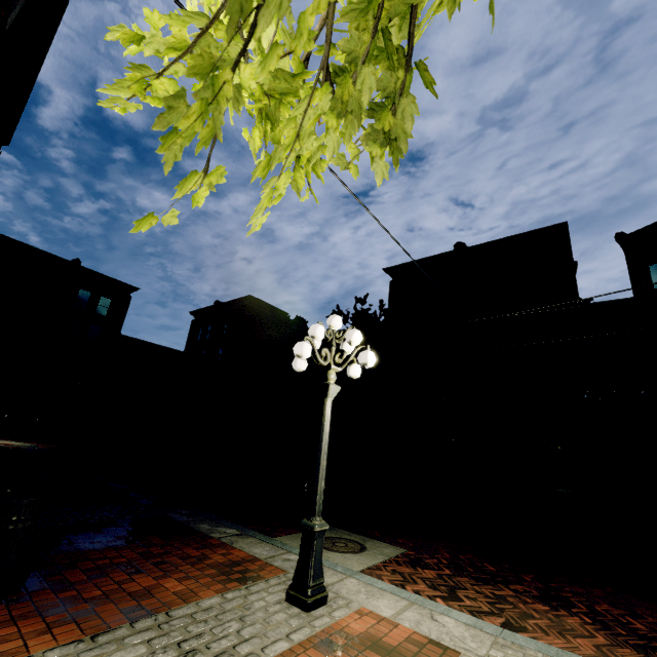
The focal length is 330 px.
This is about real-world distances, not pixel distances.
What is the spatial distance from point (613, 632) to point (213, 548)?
5.79 metres

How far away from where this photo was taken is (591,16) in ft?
221

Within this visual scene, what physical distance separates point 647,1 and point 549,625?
104 meters

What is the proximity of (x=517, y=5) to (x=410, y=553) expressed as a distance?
363 ft

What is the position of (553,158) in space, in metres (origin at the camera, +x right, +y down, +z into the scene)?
(52.90, -39.89, 77.12)

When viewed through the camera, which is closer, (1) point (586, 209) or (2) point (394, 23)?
(2) point (394, 23)

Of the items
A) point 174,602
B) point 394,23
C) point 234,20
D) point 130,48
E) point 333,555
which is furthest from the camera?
point 333,555

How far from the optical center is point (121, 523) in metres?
6.26

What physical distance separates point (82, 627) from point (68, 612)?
0.39m

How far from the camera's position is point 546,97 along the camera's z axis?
75.8m

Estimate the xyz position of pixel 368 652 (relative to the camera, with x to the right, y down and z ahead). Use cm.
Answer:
(38, 312, 316)

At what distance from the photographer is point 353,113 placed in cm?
109

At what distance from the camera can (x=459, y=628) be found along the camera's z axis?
372 centimetres

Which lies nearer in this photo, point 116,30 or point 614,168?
point 116,30

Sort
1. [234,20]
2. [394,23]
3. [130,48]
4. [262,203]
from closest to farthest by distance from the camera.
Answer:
[234,20] < [394,23] < [130,48] < [262,203]

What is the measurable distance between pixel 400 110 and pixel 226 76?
2.11 feet

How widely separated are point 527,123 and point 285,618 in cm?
10391

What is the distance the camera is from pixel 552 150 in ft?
253

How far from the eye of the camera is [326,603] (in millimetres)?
3949

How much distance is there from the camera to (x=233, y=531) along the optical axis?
640cm

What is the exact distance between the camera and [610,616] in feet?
15.7

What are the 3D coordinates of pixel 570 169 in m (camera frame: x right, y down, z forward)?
(55.52, -36.42, 75.44)

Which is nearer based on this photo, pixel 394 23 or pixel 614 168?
pixel 394 23
